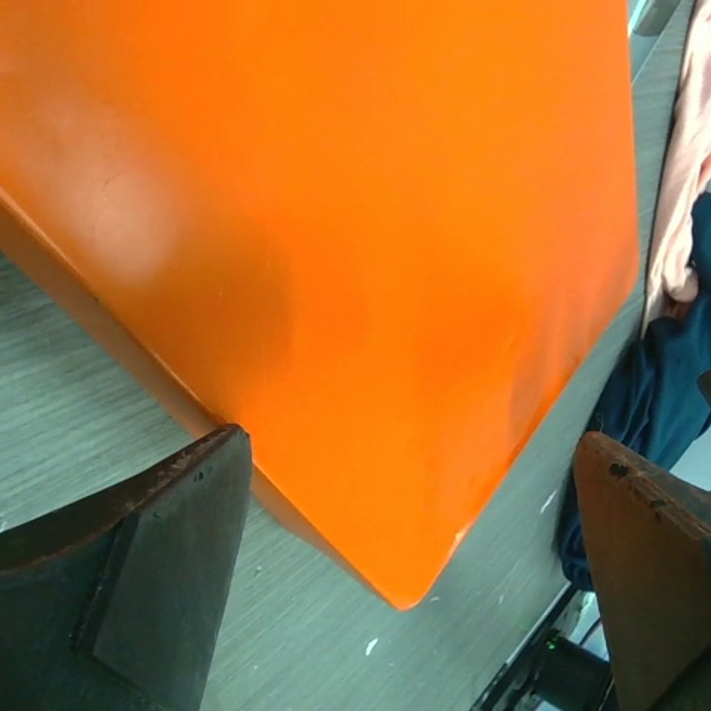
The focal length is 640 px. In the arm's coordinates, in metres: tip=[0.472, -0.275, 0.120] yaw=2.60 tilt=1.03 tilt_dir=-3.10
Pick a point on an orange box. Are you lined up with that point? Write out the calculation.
Orange box: pixel (304, 188)
Going straight down, the gripper lands at: (313, 401)
Offset right in the picture ≈ -0.002 m
Offset up in the picture ≈ 0.055 m
Picture right, in the arm's axes = (cos(yaw), sin(yaw)) = (cos(2.60), sin(2.60)) = (-0.857, 0.516)
Picture up, in the arm's axes = (-sin(yaw), cos(yaw)) = (-0.516, -0.857)
Move = offset right * picture right + offset up * picture up = -0.002 * (-0.857, 0.516) + 0.055 * (-0.516, -0.857) = (-0.027, -0.048) m
Target = tip + move = (0.472, -0.275) + (-0.027, -0.048) = (0.445, -0.323) m
Distance to move = sqrt((-0.027)^2 + (-0.048)^2) = 0.055 m
Lined up (within 0.02 m)? 0.055 >= 0.02, so no
